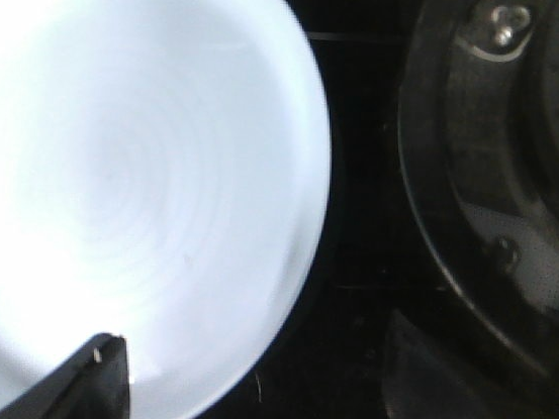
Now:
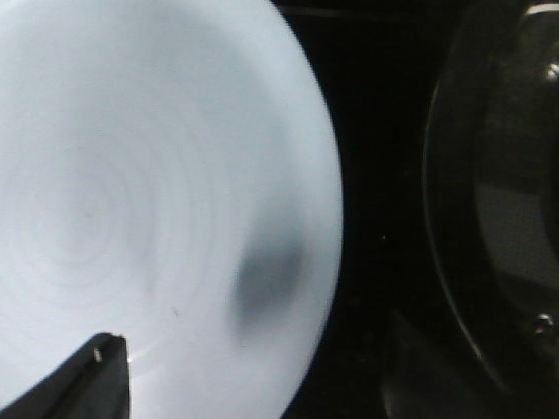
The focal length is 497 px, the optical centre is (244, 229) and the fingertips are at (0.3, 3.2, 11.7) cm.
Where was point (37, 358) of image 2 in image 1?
[60, 307]
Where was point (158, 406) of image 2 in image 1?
[169, 342]
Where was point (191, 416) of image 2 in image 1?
[199, 349]
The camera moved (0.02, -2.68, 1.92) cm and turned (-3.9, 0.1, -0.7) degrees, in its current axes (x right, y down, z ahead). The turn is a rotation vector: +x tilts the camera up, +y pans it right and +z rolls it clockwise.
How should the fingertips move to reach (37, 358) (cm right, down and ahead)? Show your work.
In image 1: (60, 307)
Lens distortion: small
Without the rotation = (60, 307) rotated by (3.9, -0.1, 0.7) degrees = (60, 270)
Disparity in y = 270 - 358 = -88 px
Pixels from centre = 270 - 229 = 41 px
Depth = (focal length × move down - pixels from centre × move ahead) / disparity = (497 × (-2.68) - 41 × 1.92) / (-88) = (-1331.96 - 78.72) / (-88) = -1410.68 / (-88) = 16.0 cm
Right of the camera = (x - centre x) × depth / focal length = (37 - 244) × 16.0 / 497 = -6.7 cm
Down from the camera = (y - centre y) × depth / focal length = (358 - 229) × 16.0 / 497 = 4.2 cm
From the fingertips = (right, down, depth) - fingertips = (-6.7, 4.2, 16.0) - (0.3, 3.2, 11.7) = (-7.0, 1.0, 4.3) cm
Would closing now pinch that exact spot? no
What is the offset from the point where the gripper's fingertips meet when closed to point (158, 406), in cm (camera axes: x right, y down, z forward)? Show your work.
In image 1: (169, 342)
Lens distortion: small
Without the rotation = (169, 342) rotated by (3.9, -0.1, 0.7) degrees = (168, 306)
Disparity in y = 306 - 406 = -100 px
Pixels from centre = 306 - 229 = 77 px
Depth = (focal length × move down - pixels from centre × move ahead) / disparity = (497 × (-2.68) - 77 × 1.92) / (-100) = (-1331.96 - 147.84) / (-100) = -1479.8 / (-100) = 14.8 cm
Right of the camera = (x - centre x) × depth / focal length = (158 - 244) × 14.8 / 497 = -2.6 cm
Down from the camera = (y - centre y) × depth / focal length = (406 - 229) × 14.8 / 497 = 5.3 cm
From the fingertips = (right, down, depth) - fingertips = (-2.6, 5.3, 14.8) - (0.3, 3.2, 11.7) = (-2.9, 2.1, 3.1) cm
Would closing now pinch that exact spot? no
